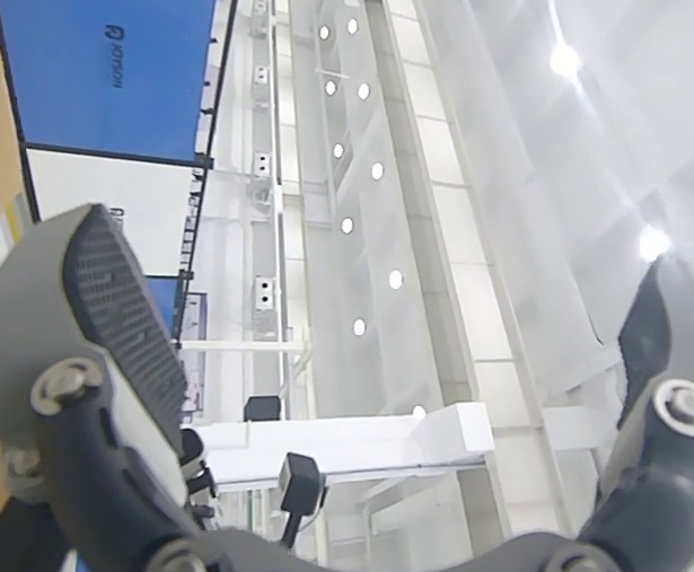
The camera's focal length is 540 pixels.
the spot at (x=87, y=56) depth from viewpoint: 253 cm
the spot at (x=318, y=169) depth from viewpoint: 827 cm
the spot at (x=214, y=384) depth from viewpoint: 717 cm
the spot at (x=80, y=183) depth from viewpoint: 333 cm
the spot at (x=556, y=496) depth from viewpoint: 494 cm
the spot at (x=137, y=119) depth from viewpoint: 291 cm
